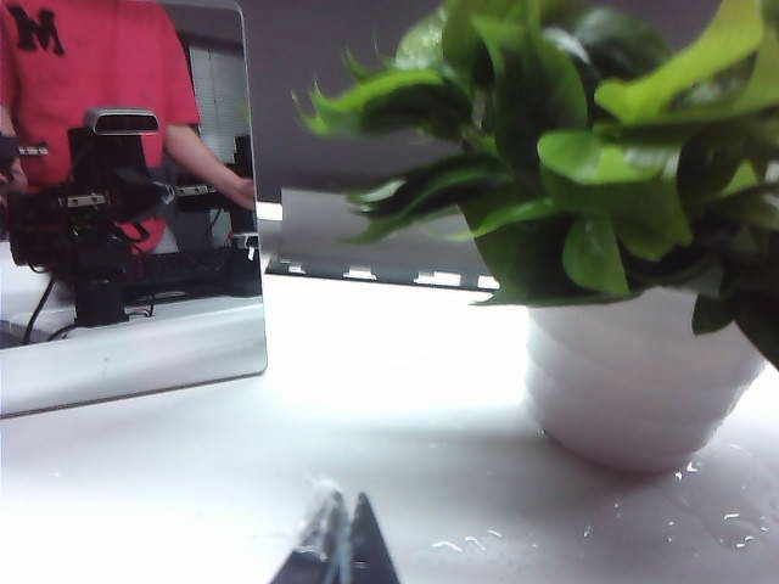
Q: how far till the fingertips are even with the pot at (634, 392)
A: 6.6 in
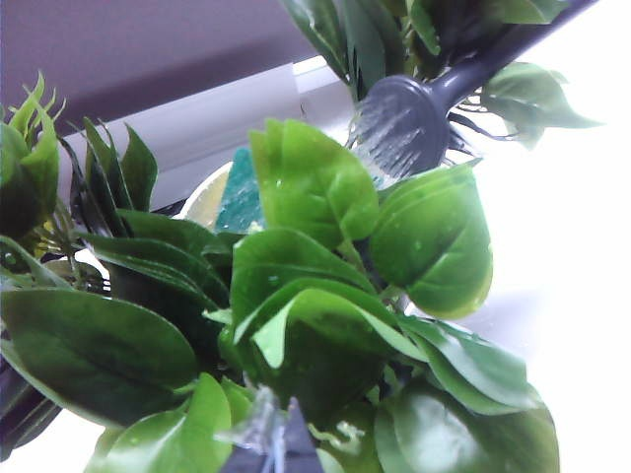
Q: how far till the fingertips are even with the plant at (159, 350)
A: 1.7 in
